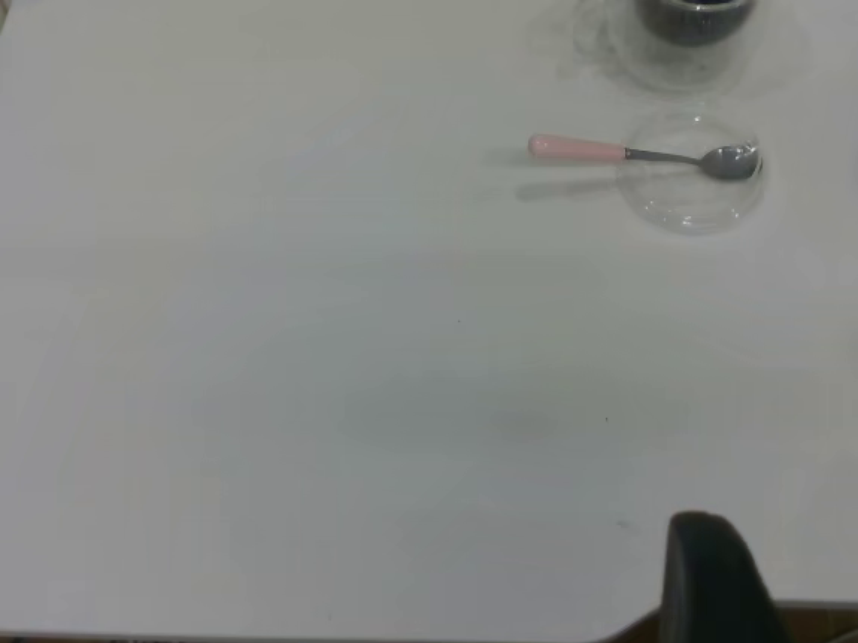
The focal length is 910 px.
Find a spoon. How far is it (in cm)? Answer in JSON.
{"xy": [731, 163], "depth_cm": 55.7}
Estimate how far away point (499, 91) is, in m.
0.60
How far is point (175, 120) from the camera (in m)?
0.59
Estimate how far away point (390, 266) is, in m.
0.54
